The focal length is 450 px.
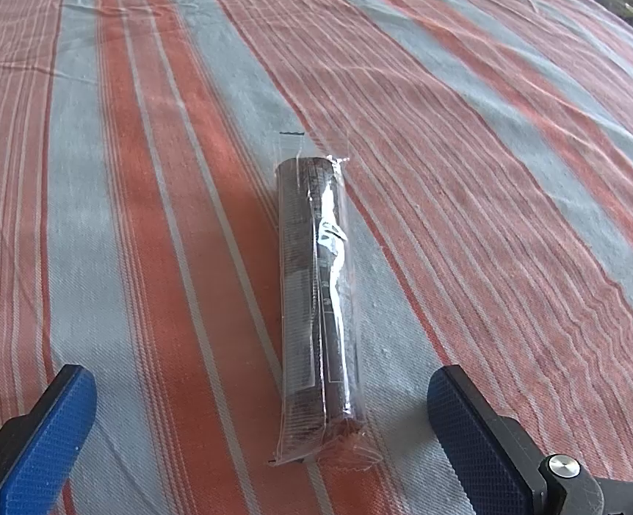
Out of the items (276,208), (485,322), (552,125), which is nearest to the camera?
(485,322)

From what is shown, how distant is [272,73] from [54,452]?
0.19 metres

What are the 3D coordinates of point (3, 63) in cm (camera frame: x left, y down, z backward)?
(19.0, -12.1, -21.3)

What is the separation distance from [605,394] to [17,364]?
185mm

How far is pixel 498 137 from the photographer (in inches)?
7.59

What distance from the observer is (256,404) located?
115 millimetres

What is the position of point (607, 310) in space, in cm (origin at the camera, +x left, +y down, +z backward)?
(-10.8, 1.9, -14.1)

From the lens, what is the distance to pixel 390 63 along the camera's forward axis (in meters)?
0.22

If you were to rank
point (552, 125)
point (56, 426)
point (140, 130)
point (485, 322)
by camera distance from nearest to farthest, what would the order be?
1. point (56, 426)
2. point (485, 322)
3. point (140, 130)
4. point (552, 125)

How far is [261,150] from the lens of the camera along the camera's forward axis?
173mm

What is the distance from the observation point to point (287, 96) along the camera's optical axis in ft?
0.64

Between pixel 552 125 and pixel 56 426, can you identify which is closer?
pixel 56 426

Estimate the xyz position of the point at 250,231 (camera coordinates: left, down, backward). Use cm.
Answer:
(2.2, -0.8, -14.9)

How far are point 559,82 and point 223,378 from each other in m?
0.25

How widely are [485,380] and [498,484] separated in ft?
0.17

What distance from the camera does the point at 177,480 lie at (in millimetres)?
100

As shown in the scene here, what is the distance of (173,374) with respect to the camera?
0.384ft

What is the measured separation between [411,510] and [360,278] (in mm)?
71

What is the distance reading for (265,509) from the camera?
0.10 m

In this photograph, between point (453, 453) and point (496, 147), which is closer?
point (453, 453)

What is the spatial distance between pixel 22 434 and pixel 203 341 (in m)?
0.06

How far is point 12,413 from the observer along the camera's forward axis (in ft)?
0.33

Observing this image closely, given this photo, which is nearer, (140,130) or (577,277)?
(577,277)
